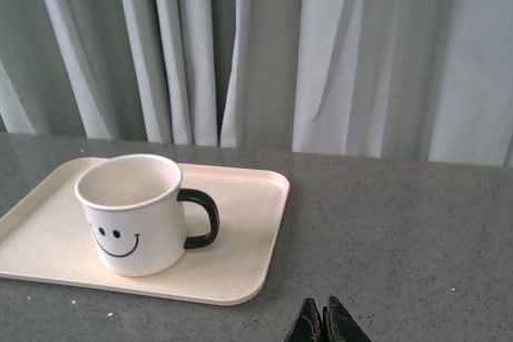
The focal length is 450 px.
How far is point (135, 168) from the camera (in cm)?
44.8
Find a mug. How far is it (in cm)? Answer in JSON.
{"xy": [132, 195], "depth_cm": 45.9}
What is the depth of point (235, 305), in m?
0.40
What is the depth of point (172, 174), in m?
0.43
